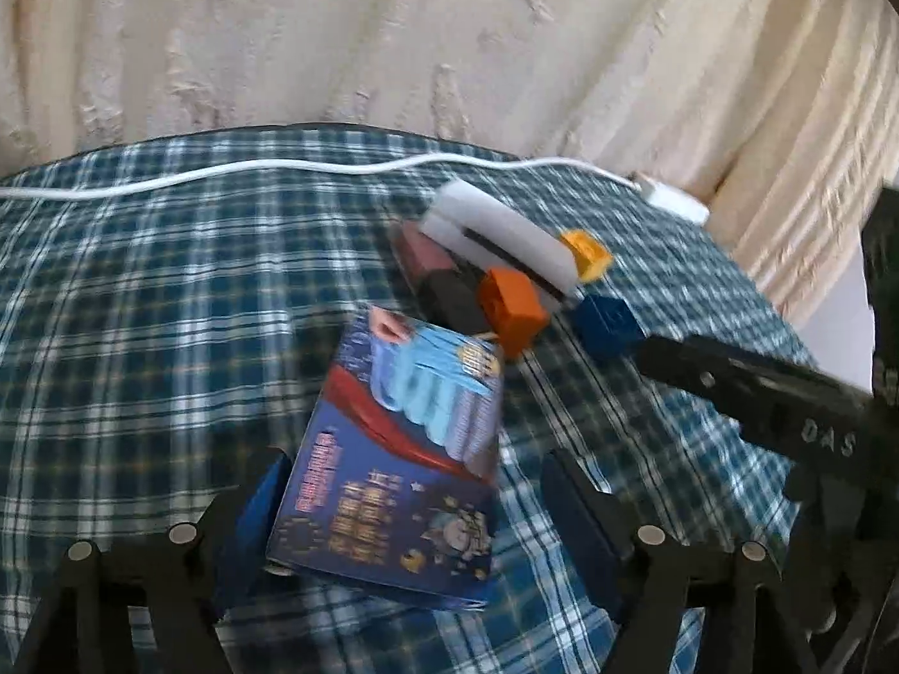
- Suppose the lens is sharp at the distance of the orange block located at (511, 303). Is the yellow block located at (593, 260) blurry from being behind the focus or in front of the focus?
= behind the focus
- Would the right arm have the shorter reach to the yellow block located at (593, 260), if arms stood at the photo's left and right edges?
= yes
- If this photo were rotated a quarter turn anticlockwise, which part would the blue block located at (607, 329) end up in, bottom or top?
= top
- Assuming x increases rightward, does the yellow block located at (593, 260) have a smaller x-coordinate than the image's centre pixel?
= no
